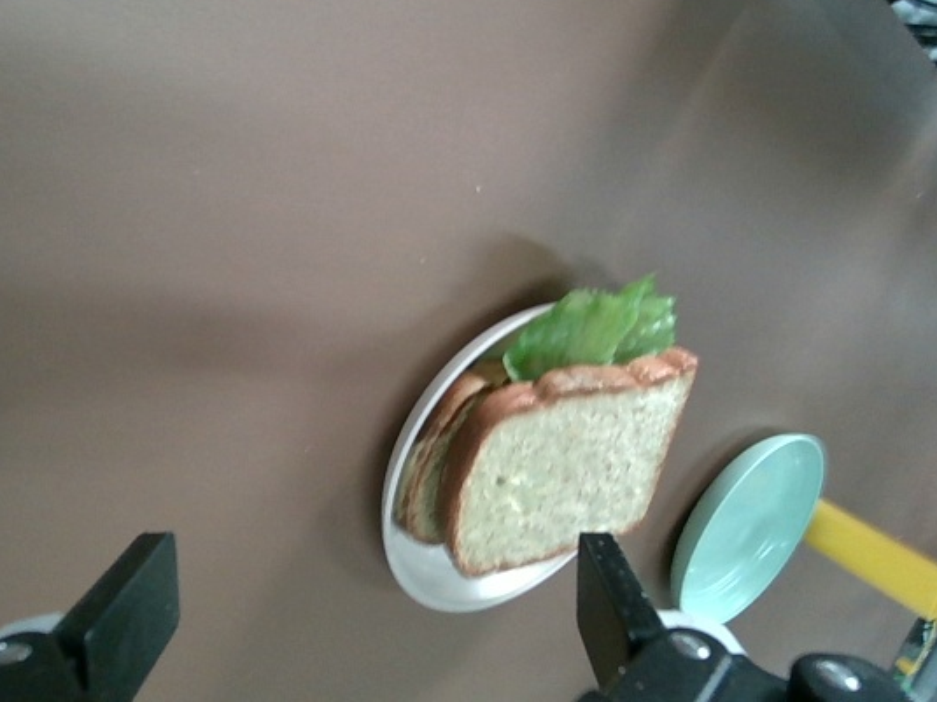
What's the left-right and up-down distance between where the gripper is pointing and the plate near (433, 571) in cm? right: 1.6 cm, down: 12.0 cm
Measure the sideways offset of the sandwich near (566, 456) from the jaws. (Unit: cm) right: 8.4 cm
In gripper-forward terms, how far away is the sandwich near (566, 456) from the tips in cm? 18.1 cm
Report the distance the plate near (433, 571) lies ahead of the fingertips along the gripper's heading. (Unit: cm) 21.7 cm
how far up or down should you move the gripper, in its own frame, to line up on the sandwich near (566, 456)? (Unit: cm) down: 3.9 cm
